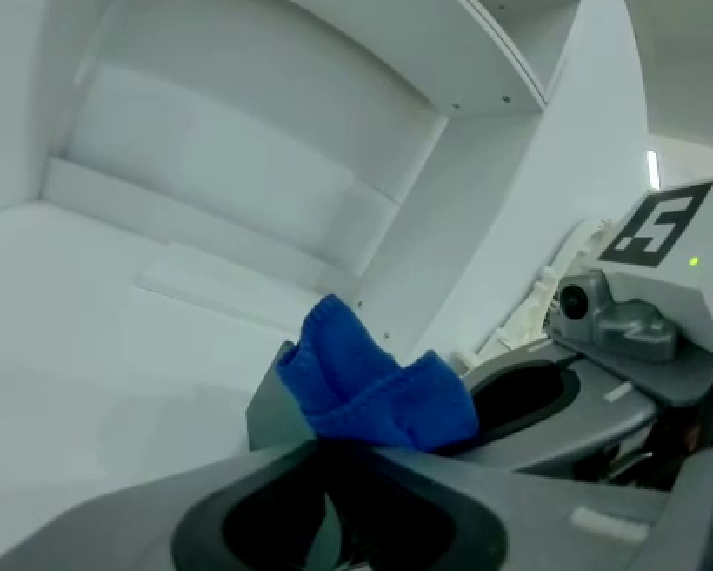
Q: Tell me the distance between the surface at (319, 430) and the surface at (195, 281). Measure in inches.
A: 12.9 in
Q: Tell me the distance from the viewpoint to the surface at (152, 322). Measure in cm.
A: 22.1 cm
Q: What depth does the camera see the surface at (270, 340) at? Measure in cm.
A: 32.0 cm
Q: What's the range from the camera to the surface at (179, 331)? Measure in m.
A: 0.236 m
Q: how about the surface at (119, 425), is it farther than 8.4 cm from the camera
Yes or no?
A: yes
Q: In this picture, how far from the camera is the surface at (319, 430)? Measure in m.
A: 0.092 m
